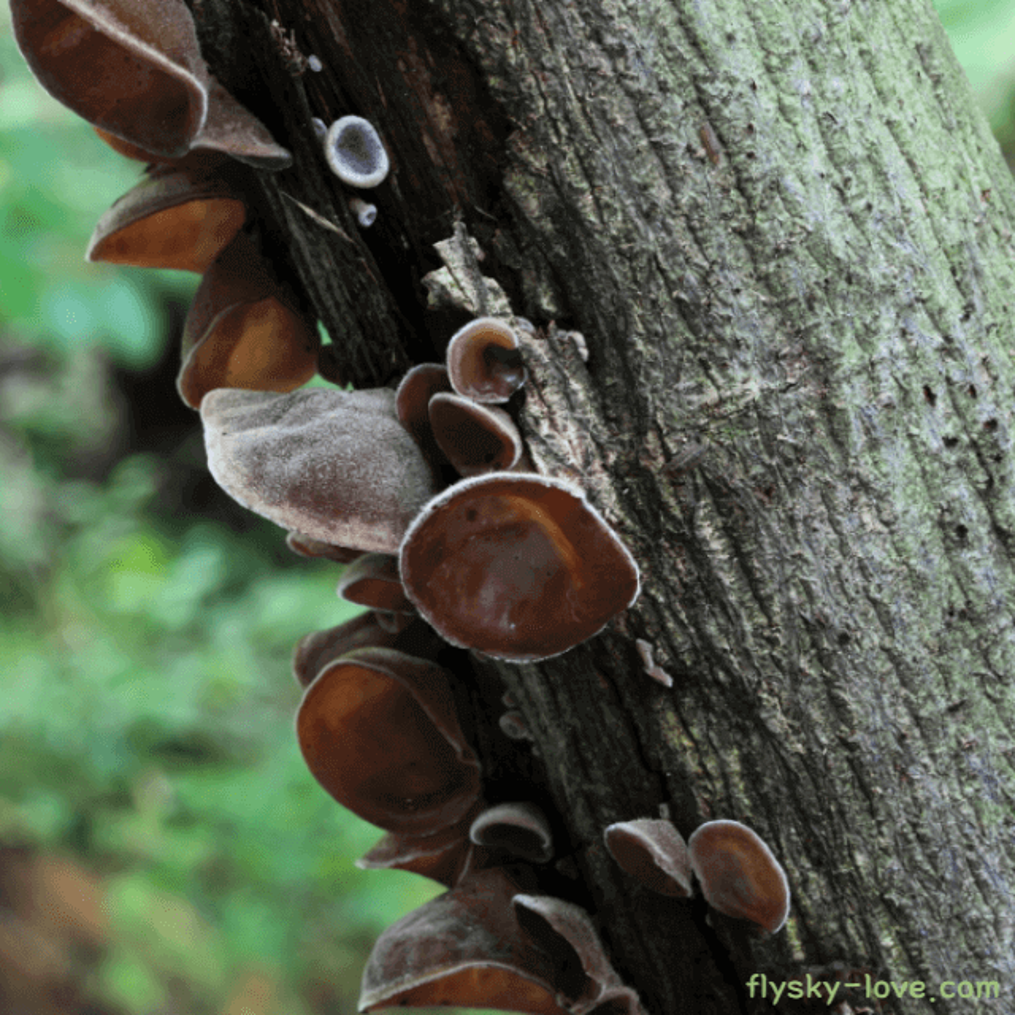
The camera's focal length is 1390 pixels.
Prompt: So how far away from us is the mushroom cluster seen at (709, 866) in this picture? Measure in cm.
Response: 29.1cm.

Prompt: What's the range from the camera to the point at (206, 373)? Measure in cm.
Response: It's roughly 34.5cm from the lens.

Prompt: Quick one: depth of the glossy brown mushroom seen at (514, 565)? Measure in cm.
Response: 27.4cm from the camera.

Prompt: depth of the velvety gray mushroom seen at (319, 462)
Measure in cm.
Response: The camera is 27.9cm from the velvety gray mushroom seen at (319, 462).

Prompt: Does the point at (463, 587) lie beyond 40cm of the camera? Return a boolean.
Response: false

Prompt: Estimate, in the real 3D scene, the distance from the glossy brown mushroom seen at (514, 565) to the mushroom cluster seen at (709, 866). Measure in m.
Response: About 0.078m, straight-line.

